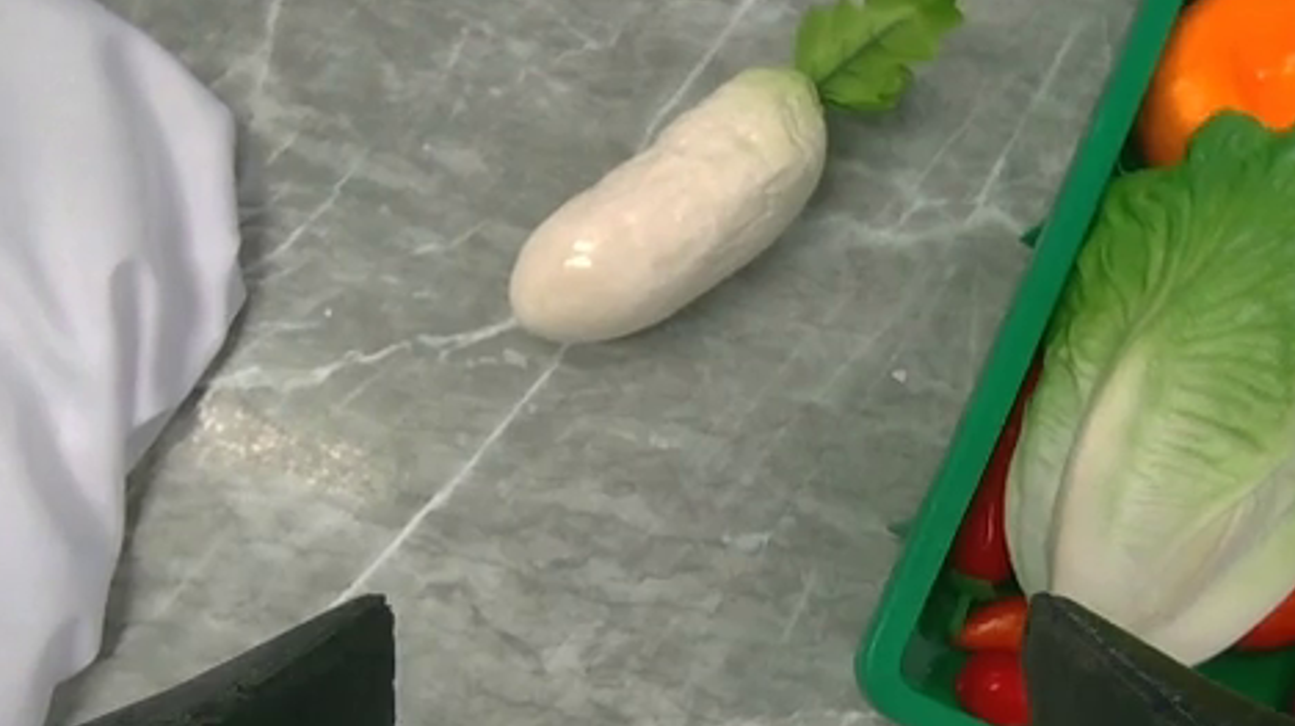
Operator: How wide does the white radish at (727,175) measure, in centimetres? Roughly is fine. Tell me briefly.
Robot: About 5 cm.
Operator: How long is the white radish at (727,175) physically, in centimetres? Roughly is fine. Tell me briefly.
Robot: Probably 18 cm.
Operator: Estimate the true distance between the pale leafy vegetable at (1260,291) and the white radish at (727,175). (Unit: centimetres) Roughly is fine. Answer in a sentence.
Robot: It comes to 17 cm.
